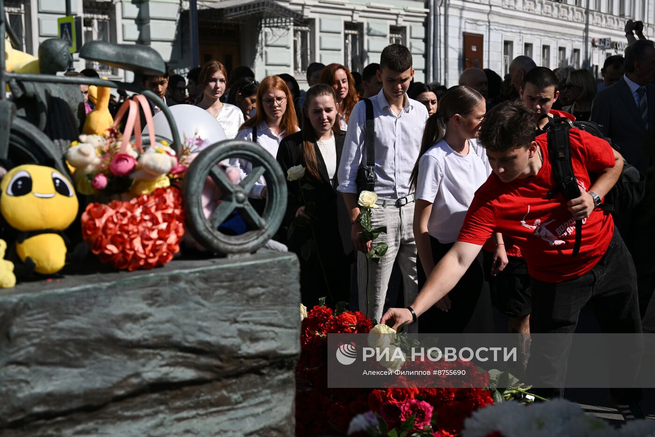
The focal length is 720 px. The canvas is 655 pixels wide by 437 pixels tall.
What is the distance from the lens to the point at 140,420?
164 cm

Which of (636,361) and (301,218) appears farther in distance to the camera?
(301,218)

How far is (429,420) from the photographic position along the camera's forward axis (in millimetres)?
2281

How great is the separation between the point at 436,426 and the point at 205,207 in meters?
1.07

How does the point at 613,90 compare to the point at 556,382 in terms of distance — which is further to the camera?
the point at 613,90

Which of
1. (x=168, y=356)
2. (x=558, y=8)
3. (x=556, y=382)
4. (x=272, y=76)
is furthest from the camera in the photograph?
(x=558, y=8)

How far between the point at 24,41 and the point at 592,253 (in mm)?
13752

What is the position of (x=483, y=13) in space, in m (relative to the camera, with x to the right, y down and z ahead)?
(5.44, -7.16, 25.12)

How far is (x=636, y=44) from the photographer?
236 inches

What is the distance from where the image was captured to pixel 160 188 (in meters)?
1.74

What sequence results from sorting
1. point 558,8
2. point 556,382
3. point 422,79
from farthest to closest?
point 558,8 → point 422,79 → point 556,382

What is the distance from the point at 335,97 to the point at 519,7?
77.3 ft

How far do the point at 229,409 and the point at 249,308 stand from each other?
25cm

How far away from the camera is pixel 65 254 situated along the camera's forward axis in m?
1.65

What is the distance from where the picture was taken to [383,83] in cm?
464

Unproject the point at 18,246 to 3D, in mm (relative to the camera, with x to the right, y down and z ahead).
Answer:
(-690, 62, 1612)

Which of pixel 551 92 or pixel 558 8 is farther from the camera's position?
pixel 558 8

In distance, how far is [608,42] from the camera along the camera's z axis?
104 ft

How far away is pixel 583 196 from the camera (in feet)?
9.98

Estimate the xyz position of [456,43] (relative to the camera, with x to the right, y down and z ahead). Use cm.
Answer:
(428, -579, 2384)

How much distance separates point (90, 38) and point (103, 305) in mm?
15344

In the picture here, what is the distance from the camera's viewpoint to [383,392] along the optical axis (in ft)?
7.66

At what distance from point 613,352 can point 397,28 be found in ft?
66.7
